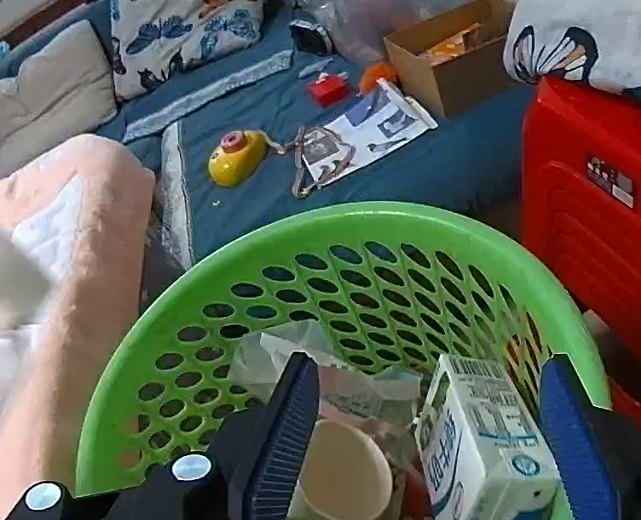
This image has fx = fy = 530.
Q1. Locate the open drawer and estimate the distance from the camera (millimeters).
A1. open drawer not visible

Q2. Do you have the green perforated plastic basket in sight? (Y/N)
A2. Y

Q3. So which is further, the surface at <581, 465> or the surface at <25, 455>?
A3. surface at <25, 455>

